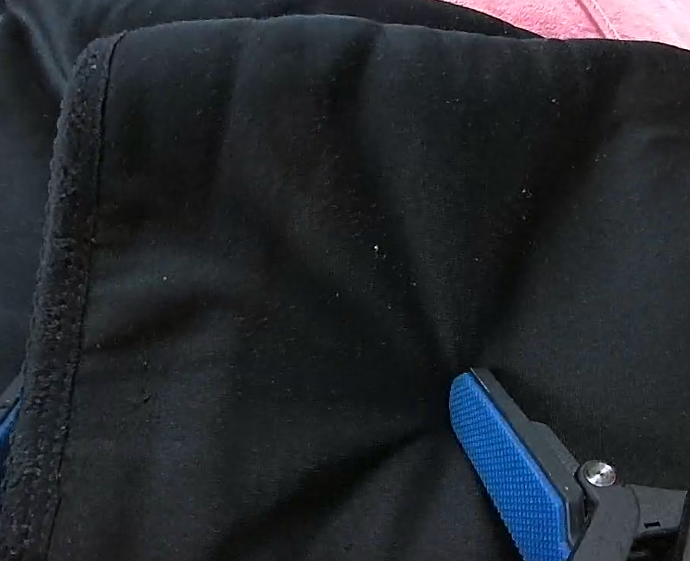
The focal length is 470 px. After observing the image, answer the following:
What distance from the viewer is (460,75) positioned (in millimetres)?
111

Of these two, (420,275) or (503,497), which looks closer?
(503,497)

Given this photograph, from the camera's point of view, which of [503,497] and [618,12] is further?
[618,12]

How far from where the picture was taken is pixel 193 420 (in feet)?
0.288

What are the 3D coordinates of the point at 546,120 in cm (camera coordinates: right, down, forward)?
(5.7, -4.1, 11.6)

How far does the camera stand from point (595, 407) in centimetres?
10.5

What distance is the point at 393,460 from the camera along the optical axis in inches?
4.02

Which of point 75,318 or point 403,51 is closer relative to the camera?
point 75,318

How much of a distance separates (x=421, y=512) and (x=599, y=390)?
53mm

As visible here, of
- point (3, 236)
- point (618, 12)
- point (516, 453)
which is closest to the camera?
point (516, 453)

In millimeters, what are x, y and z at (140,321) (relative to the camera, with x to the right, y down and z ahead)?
(-41, 9, 89)

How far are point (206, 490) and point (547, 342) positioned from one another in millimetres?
87

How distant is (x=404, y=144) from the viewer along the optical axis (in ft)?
0.357

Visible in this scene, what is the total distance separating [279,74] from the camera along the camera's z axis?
0.328ft

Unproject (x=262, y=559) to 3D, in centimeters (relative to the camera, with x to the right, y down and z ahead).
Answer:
(-1.4, 5.8, 8.4)

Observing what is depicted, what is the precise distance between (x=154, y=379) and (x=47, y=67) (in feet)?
0.377

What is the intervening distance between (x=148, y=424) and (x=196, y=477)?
0.014m

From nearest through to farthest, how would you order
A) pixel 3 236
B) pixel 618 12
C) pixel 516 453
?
pixel 516 453 < pixel 3 236 < pixel 618 12

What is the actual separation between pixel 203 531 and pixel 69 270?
6.0 cm

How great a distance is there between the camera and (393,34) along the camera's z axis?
0.111 m

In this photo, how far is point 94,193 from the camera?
0.292 feet

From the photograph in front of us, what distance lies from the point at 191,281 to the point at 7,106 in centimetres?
9.7

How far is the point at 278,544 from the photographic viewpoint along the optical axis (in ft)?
0.285
